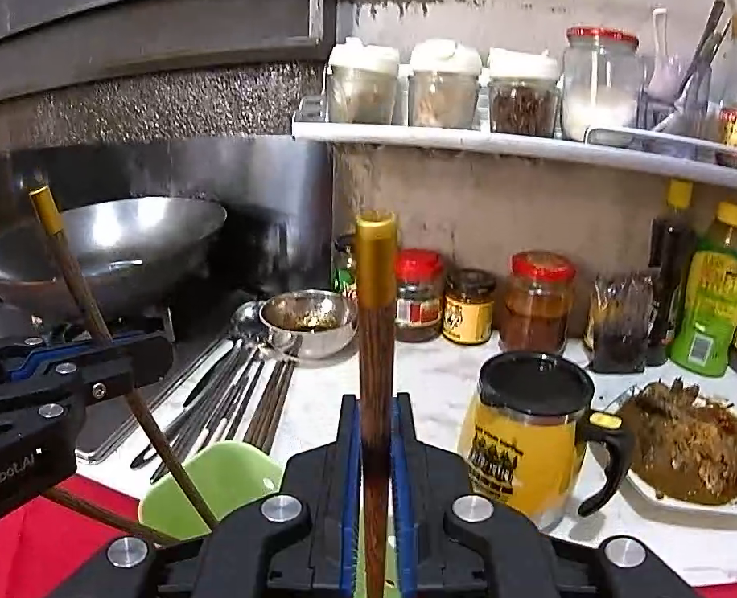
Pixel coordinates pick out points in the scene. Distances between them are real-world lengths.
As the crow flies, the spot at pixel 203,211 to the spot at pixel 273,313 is 194 mm.
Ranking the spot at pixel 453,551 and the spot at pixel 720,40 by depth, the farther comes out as the spot at pixel 720,40.
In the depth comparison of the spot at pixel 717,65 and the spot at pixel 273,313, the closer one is the spot at pixel 717,65.
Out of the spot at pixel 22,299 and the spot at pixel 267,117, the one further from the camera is the spot at pixel 267,117.
